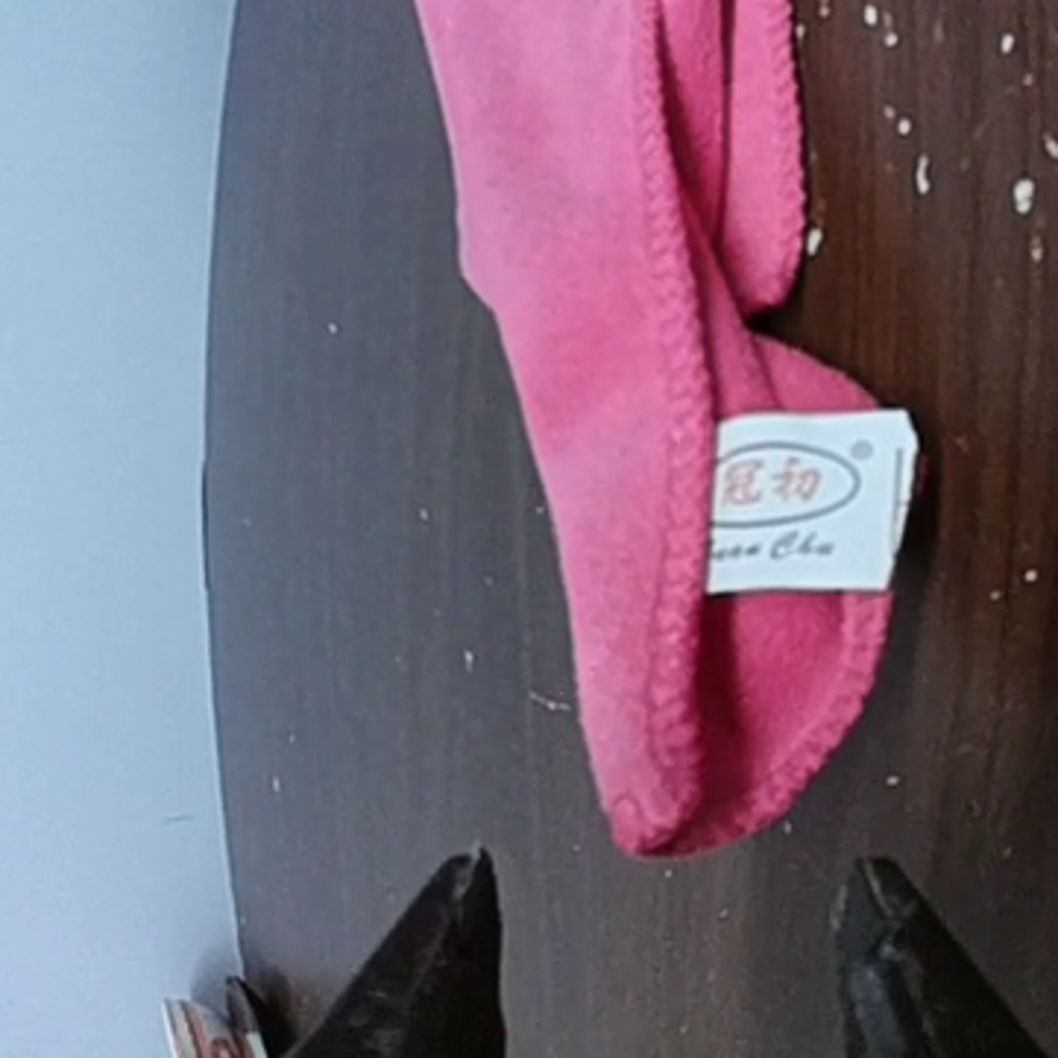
Fingers open to 0.04 meters. Is the small white sewn-in label at pixel 810,485 narrow enough for them?
yes
Left or right: in which direction does the small white sewn-in label at pixel 810,485 need to move to be horizontally centred, with the camera kept still?
left
